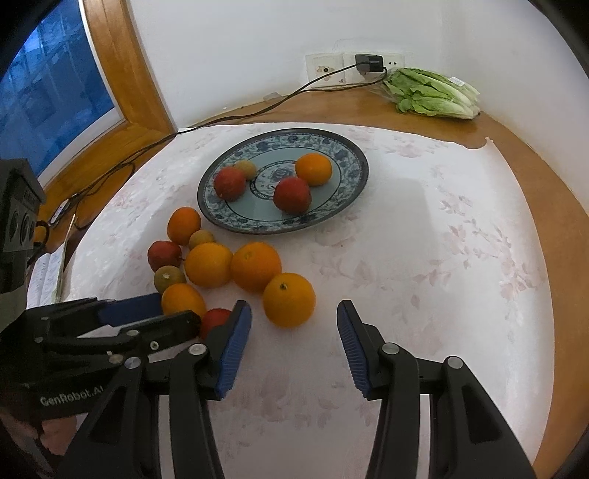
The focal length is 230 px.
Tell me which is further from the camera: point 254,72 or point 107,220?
point 254,72

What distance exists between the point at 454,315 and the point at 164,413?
222 millimetres

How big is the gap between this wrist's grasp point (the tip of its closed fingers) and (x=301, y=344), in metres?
0.027

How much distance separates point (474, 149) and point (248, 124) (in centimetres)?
38.2

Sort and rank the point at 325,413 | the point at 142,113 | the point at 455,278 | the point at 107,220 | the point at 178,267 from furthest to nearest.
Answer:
the point at 142,113 → the point at 107,220 → the point at 178,267 → the point at 455,278 → the point at 325,413

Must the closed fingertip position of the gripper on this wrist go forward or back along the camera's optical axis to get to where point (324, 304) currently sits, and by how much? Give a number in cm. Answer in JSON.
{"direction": "forward", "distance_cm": 2.1}

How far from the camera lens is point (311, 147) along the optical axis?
0.838 ft

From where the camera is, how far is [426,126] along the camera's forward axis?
0.952 feet

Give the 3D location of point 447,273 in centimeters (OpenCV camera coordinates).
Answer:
(11.7, 2.0, 14.4)

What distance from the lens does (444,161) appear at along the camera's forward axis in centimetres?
22.0

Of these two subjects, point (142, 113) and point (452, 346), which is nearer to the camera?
point (452, 346)

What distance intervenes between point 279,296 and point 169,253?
0.353ft

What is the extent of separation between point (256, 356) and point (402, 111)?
43.2 centimetres

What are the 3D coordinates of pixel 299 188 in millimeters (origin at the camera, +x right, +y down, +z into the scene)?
(3, -46, 175)

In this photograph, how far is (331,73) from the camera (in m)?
0.401

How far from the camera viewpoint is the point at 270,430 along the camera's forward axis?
0.346 feet

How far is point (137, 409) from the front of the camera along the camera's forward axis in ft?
0.142

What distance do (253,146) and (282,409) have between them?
0.278 m

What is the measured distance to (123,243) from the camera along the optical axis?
8.72 inches

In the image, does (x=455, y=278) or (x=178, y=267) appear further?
(x=178, y=267)

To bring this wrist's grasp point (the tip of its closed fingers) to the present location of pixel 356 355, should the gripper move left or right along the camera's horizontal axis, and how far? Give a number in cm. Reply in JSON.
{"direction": "right", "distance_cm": 2.4}

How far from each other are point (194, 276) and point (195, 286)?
0.072ft

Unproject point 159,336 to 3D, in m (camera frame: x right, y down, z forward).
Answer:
(-0.073, 0.048, 0.101)

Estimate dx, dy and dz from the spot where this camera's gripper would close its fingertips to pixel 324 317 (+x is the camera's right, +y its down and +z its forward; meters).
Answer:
(0.019, 0.009, 0.016)

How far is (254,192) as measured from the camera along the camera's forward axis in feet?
0.732

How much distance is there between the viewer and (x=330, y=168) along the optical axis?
7.79 inches

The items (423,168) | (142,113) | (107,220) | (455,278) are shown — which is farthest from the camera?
(142,113)
